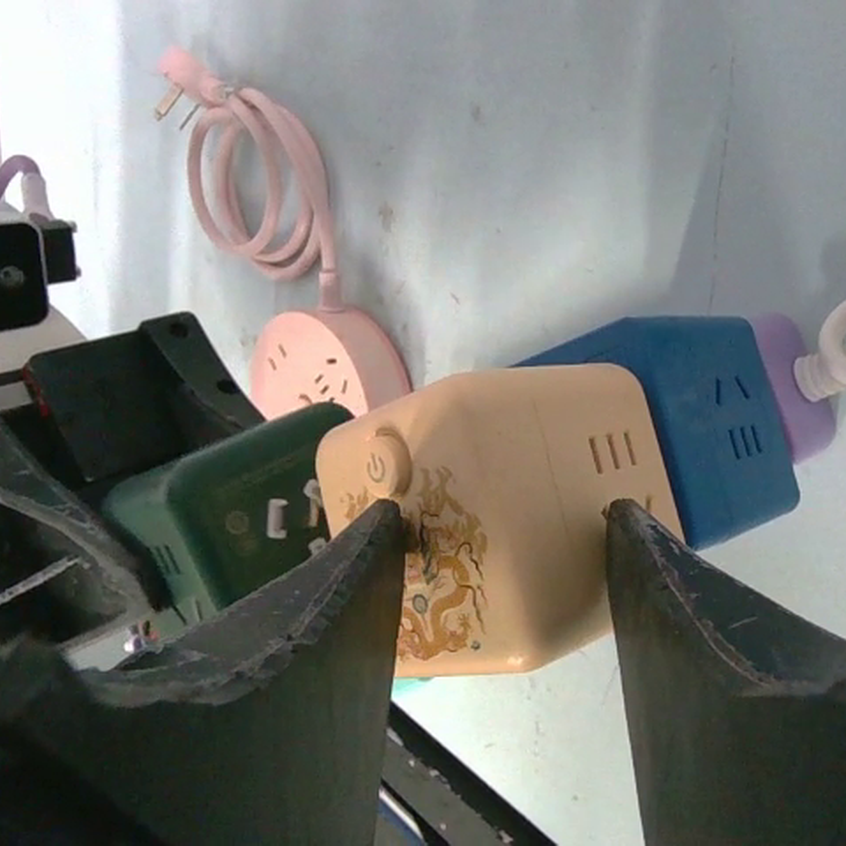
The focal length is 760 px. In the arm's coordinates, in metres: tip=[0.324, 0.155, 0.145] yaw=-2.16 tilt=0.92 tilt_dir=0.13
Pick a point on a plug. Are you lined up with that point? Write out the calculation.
Plug: pixel (504, 453)
Going straight down, the gripper lands at: (505, 515)
Gap right in the image ≈ 0.004 m
Gap up in the image ≈ 0.014 m
Image right, in the arm's axes = (cos(yaw), sin(yaw)) = (cos(-2.16), sin(-2.16)) = (-0.556, -0.831)
Image up, in the arm's axes = (-sin(yaw), cos(yaw)) = (0.831, -0.556)
Move = gap right × image right + gap up × image up = 0.004 × (-0.556, -0.831) + 0.014 × (0.831, -0.556) = (0.009, -0.011) m
New position = tip + move = (0.324, 0.155) + (0.009, -0.011) = (0.333, 0.144) m
Distance to move = √(0.009² + (-0.011)²) = 0.014 m
Lined up (within 0.02 m)? 0.014 < 0.02, so yes
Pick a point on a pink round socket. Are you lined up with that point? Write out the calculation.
Pink round socket: pixel (328, 360)
Going straight down, the gripper lands at: (505, 515)
Gap right in the image ≈ -0.208 m
Gap up in the image ≈ -0.003 m
Image right, in the arm's axes = (cos(yaw), sin(yaw)) = (cos(-2.16), sin(-2.16)) = (-0.556, -0.831)
Image up, in the arm's axes = (-sin(yaw), cos(yaw)) = (0.831, -0.556)
Move = gap right × image right + gap up × image up = -0.208 × (-0.556, -0.831) + (-0.003) × (0.831, -0.556) = (0.113, 0.175) m
New position = tip + move = (0.324, 0.155) + (0.113, 0.175) = (0.437, 0.330) m
Distance to move = √(0.113² + 0.175²) = 0.208 m
Lined up (within 0.02 m)? 0.208 ≥ 0.02, so no
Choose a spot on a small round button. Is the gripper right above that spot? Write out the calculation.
Small round button: pixel (385, 467)
Going straight down, the gripper lands at: (505, 515)
Gap right in the image ≈ -0.018 m
Gap up in the image ≈ 0.009 m
Image right, in the arm's axes = (cos(yaw), sin(yaw)) = (cos(-2.16), sin(-2.16)) = (-0.556, -0.831)
Image up, in the arm's axes = (-sin(yaw), cos(yaw)) = (0.831, -0.556)
Move = gap right × image right + gap up × image up = -0.018 × (-0.556, -0.831) + 0.009 × (0.831, -0.556) = (0.017, 0.010) m
New position = tip + move = (0.324, 0.155) + (0.017, 0.010) = (0.341, 0.165) m
Distance to move = √(0.017² + 0.010²) = 0.01972 m
Lined up (within 0.02 m)? 0.01972 < 0.02, so yes
